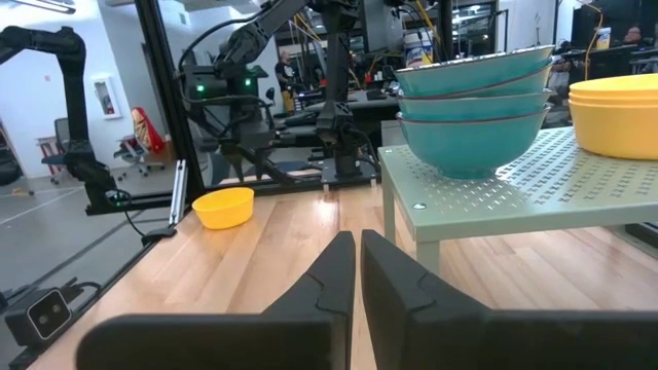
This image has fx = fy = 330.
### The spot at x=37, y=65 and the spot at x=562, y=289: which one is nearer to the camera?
spot at x=562, y=289

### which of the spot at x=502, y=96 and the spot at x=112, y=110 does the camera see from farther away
spot at x=112, y=110

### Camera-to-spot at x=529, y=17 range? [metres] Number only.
4.51

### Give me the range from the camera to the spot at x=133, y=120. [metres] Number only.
4.75

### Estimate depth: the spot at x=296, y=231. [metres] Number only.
0.58

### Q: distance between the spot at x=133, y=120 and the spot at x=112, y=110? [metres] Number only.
0.35

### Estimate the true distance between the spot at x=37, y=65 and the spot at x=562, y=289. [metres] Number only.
6.17

